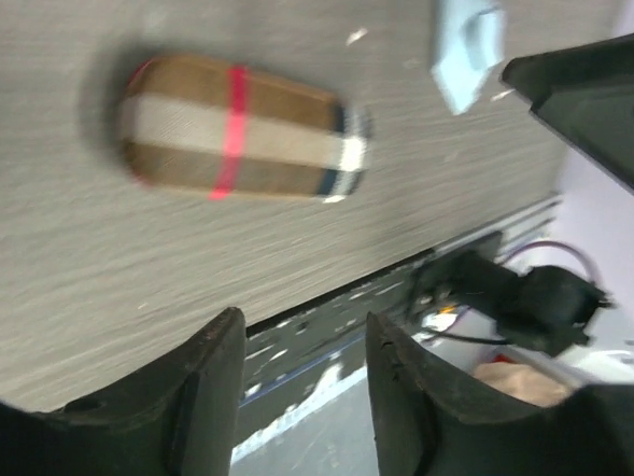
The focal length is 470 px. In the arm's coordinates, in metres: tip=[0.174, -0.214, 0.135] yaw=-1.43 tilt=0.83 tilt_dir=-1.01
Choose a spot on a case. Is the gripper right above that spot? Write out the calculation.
Case: at (237, 129)
Going straight down, the gripper lands at: (122, 201)
Offset right in the picture ≈ 0.043 m
Offset up in the picture ≈ 0.033 m
Picture right, in the arm's axes = (cos(yaw), sin(yaw)) = (cos(-1.43), sin(-1.43)) = (0.140, -0.990)
Picture up, in the arm's axes = (-sin(yaw), cos(yaw)) = (0.990, 0.140)
Move = offset right × picture right + offset up × picture up = 0.043 × (0.140, -0.990) + 0.033 × (0.990, 0.140) = (0.039, -0.038) m
New position = tip + move = (0.174, -0.214) + (0.039, -0.038) = (0.213, -0.252) m
Length of the move = √(0.039² + (-0.038)²) = 0.054 m
Lined up (within 0.02 m)? 0.054 ≥ 0.02, so no
